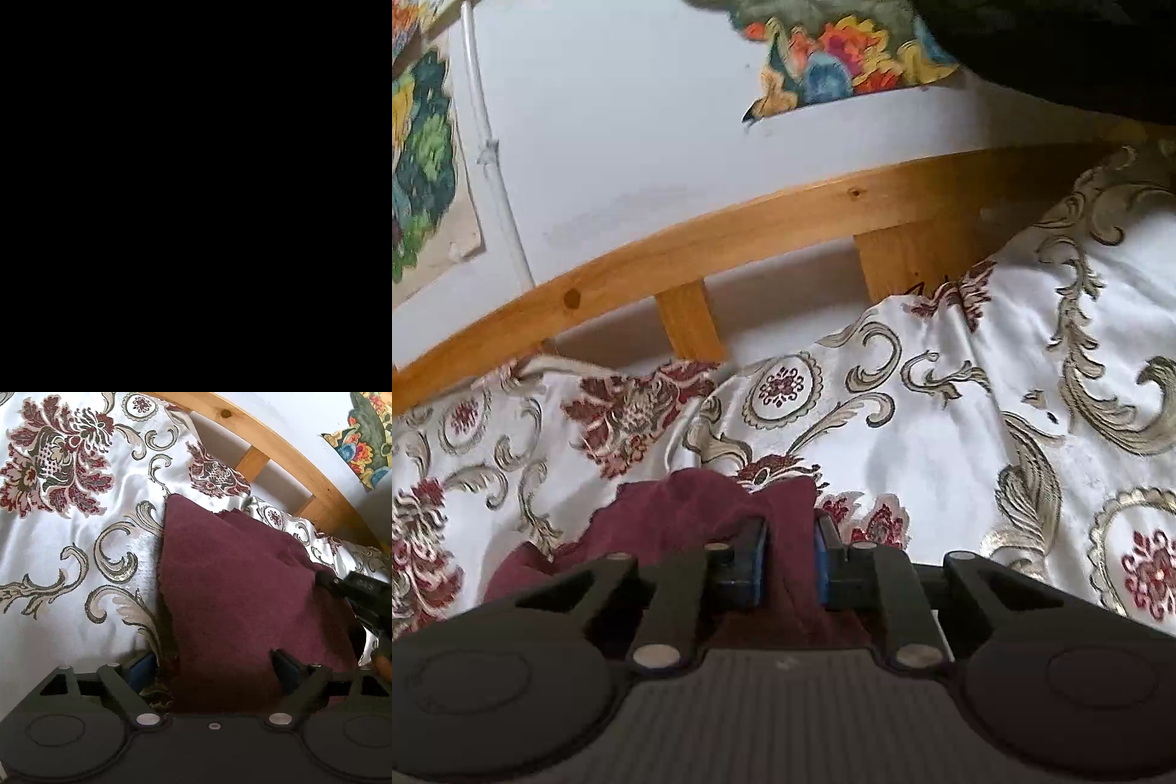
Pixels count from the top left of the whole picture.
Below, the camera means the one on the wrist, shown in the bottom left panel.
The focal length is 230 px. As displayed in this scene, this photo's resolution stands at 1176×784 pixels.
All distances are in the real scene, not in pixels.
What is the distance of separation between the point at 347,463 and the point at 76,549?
62.1cm

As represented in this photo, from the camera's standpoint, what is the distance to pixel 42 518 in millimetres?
155

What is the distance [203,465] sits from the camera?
14.19 inches

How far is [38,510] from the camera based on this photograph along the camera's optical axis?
0.153 m

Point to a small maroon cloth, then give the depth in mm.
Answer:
[236, 578], 174 mm

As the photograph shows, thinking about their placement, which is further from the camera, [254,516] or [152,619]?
[254,516]

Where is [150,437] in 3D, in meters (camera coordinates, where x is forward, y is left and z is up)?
(0.292, 0.076, 0.236)

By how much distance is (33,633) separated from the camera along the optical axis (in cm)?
11.7

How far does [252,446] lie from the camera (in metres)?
0.377

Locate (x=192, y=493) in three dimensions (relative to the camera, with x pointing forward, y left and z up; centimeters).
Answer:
(32.4, 0.7, 14.3)

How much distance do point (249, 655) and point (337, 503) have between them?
0.493 m

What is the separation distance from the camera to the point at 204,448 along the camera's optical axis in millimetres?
400

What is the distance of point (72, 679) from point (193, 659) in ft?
0.252

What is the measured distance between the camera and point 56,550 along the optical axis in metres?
0.156

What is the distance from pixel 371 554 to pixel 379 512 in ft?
0.756

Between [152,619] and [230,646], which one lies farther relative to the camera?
[152,619]

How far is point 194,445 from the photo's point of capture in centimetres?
34.8

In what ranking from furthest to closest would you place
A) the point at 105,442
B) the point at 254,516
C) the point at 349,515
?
1. the point at 349,515
2. the point at 254,516
3. the point at 105,442

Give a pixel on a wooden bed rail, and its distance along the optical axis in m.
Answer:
(283, 453), 0.379 m

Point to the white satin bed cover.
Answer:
(61, 557)
